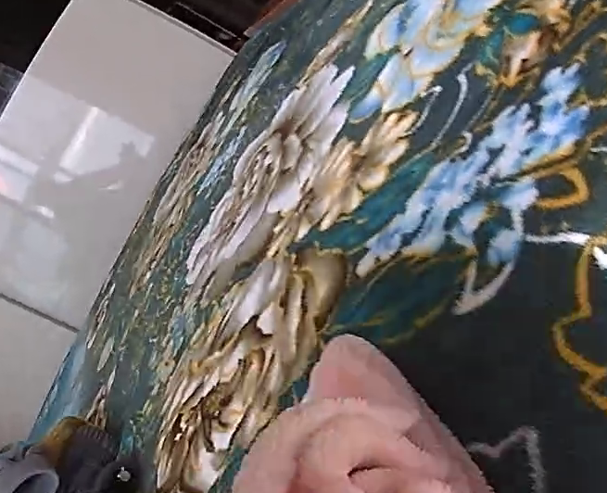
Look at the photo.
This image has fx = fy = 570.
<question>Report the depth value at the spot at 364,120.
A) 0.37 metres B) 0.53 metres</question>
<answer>A)</answer>
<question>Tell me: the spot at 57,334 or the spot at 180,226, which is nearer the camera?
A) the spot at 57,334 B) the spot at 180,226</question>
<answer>B)</answer>
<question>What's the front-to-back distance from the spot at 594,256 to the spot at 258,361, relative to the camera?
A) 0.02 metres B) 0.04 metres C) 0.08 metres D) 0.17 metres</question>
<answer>D)</answer>
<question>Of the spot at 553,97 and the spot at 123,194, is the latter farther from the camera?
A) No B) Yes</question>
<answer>B)</answer>
